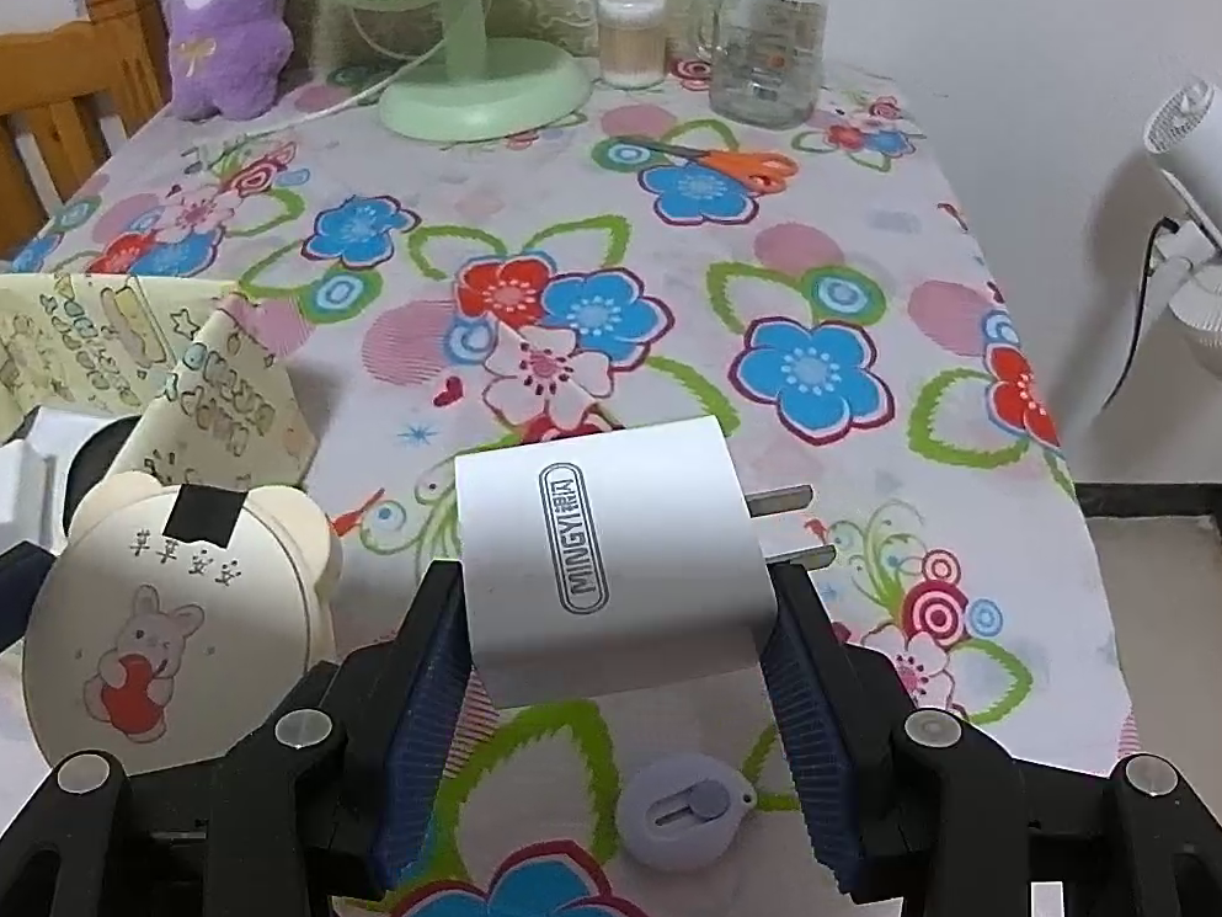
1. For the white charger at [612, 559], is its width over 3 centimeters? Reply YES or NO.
YES
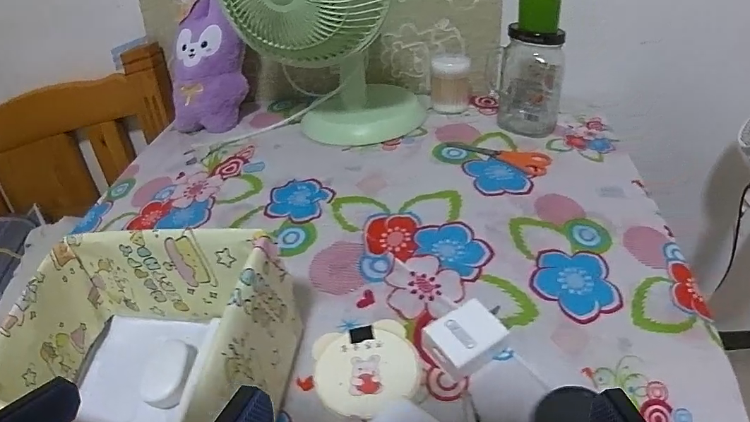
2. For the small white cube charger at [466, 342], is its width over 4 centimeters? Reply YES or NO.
YES
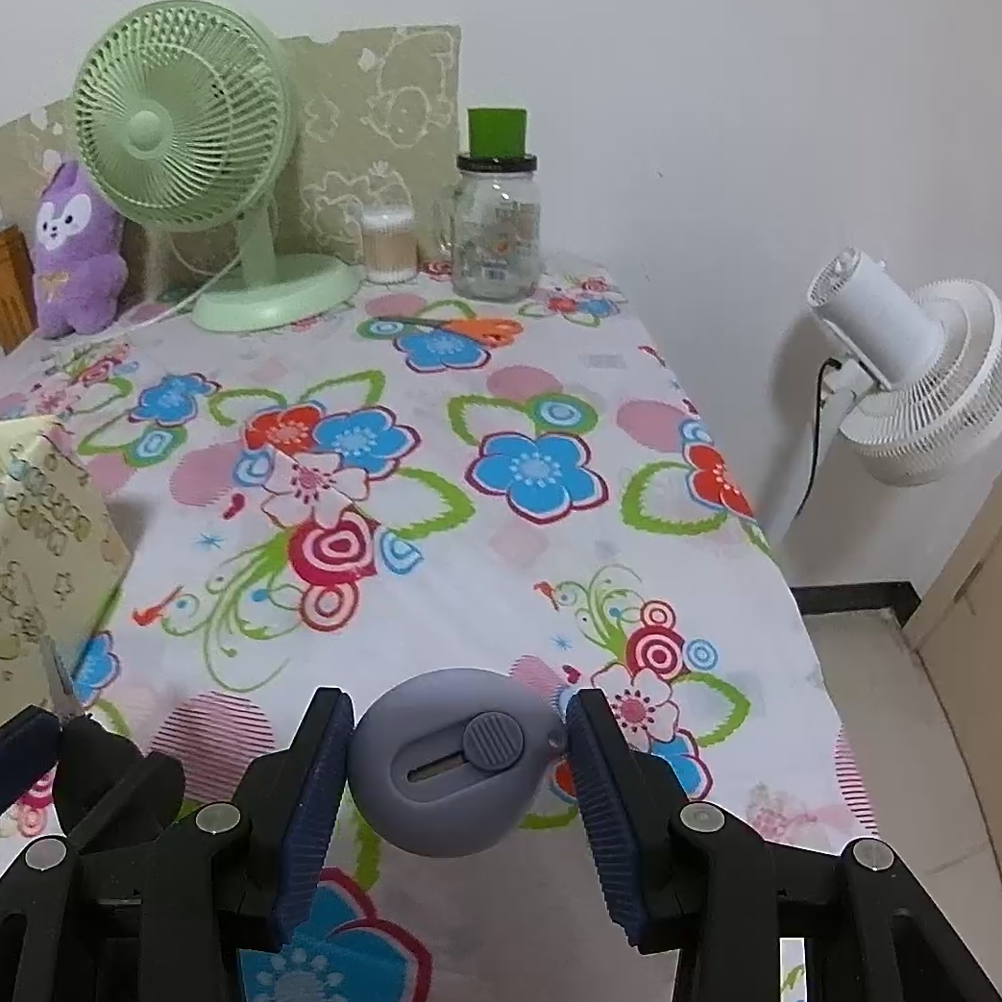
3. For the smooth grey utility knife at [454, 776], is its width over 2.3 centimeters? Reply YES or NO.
YES
